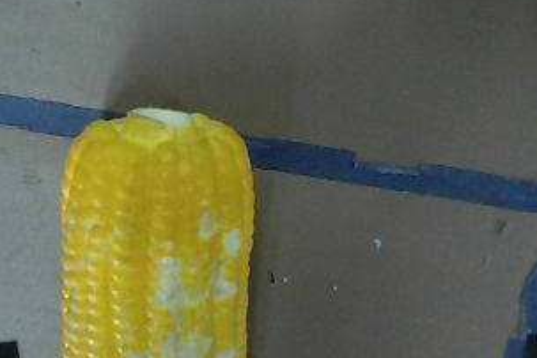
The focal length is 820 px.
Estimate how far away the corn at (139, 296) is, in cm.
21.3
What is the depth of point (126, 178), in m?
0.199
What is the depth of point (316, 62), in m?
0.238
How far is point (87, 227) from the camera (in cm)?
20.5
